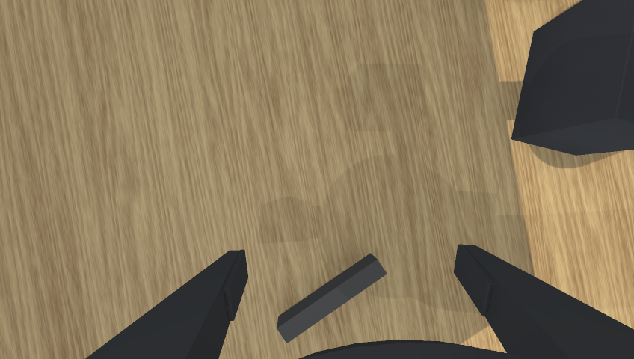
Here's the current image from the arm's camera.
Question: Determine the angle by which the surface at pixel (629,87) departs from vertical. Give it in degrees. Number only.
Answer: 90

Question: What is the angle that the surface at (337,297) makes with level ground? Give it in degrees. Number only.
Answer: 0

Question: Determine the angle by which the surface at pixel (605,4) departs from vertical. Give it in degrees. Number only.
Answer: 0

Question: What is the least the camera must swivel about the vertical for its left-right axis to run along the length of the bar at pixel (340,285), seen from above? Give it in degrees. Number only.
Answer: 33

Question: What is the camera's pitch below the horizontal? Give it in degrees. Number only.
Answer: 86

